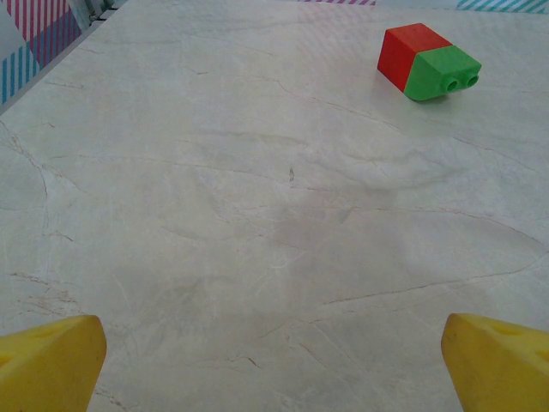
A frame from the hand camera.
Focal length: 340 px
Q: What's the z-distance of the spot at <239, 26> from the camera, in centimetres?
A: 33.3
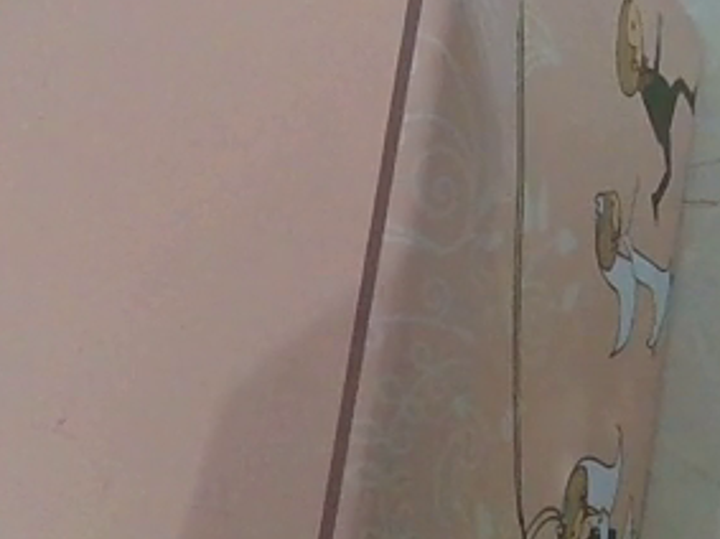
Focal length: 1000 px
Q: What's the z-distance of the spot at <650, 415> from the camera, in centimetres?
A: 15.2
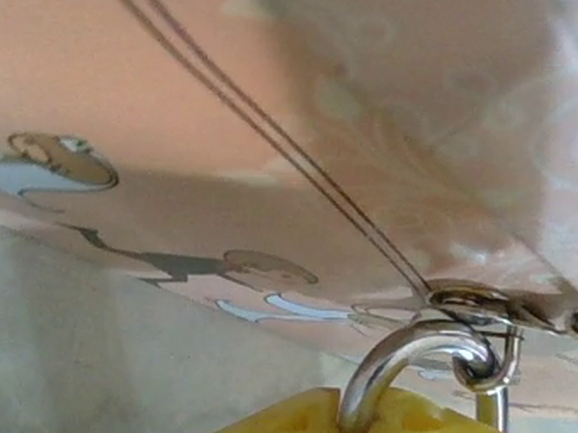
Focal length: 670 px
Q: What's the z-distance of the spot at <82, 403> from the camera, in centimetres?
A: 10.3
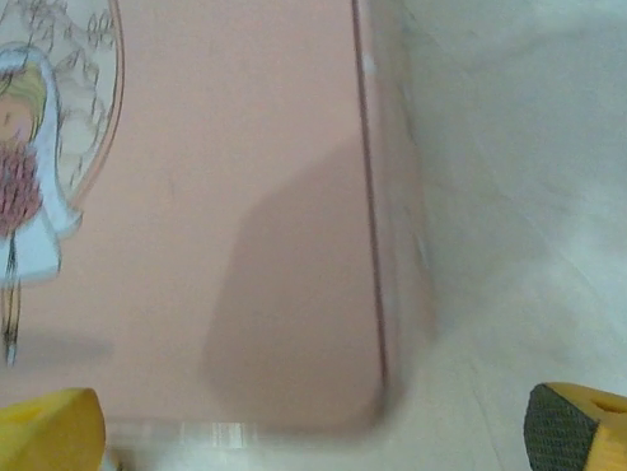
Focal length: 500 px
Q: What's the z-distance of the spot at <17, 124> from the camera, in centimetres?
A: 14.2
